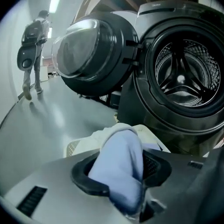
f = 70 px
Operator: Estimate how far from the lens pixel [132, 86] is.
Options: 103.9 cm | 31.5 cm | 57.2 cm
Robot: 31.5 cm
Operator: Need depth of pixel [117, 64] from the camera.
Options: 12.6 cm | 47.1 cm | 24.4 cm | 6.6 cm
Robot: 24.4 cm
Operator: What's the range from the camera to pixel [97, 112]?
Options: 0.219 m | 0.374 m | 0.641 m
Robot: 0.641 m
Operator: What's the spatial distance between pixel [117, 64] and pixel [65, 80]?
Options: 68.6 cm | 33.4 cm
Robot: 33.4 cm
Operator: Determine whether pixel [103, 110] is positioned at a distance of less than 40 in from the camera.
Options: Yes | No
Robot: Yes
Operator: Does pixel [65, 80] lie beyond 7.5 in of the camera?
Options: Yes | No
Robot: Yes
